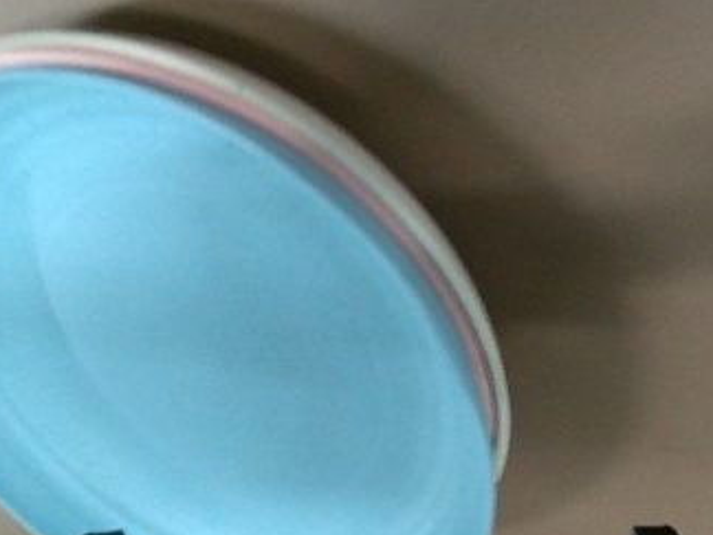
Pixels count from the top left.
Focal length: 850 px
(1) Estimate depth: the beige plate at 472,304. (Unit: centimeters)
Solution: 19.5
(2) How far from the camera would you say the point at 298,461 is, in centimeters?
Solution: 26.8
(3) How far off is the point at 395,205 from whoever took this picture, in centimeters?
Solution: 18.7
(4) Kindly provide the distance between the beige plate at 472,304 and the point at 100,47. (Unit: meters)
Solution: 0.101
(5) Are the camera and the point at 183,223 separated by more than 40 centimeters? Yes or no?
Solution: No.
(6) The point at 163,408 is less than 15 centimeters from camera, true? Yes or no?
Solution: No.
